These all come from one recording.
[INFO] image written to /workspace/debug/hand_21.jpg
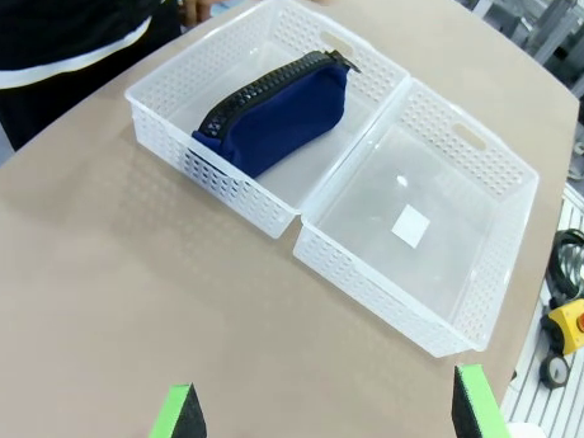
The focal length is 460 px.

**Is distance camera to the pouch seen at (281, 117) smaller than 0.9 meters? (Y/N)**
Y

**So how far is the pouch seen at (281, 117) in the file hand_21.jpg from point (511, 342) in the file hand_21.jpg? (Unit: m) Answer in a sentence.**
That's roughly 0.375 meters.

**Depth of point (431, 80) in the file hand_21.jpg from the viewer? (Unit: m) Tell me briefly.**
Looks like 0.704 meters.

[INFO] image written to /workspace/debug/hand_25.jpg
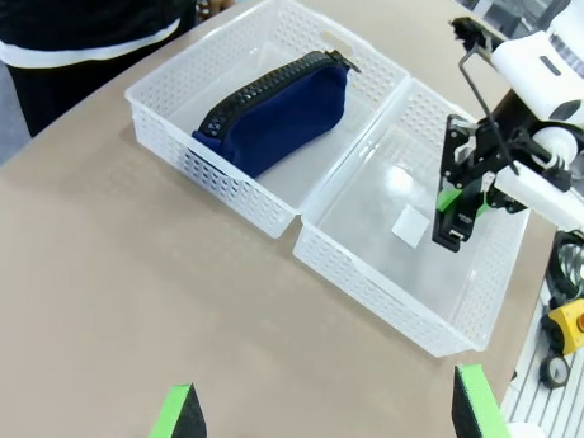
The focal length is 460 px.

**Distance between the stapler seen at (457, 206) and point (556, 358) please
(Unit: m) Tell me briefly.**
0.404 meters or so.

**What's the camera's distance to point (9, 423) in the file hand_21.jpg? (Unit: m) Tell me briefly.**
0.315 meters from the camera.

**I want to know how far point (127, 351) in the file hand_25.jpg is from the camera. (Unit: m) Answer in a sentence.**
The depth is 0.380 meters.

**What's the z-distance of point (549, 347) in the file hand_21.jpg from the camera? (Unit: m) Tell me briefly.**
Approximately 0.678 meters.

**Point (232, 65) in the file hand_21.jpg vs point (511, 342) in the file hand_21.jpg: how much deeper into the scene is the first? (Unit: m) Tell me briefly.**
Around 0.084 meters deeper.

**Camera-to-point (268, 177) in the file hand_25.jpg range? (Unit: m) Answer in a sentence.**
It's about 0.514 meters away.

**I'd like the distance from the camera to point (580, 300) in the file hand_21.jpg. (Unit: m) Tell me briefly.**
0.679 meters.

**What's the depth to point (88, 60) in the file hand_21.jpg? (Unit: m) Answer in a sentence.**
It's 0.577 meters away.

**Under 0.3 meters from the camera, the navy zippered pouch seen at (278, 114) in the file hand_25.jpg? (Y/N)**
N

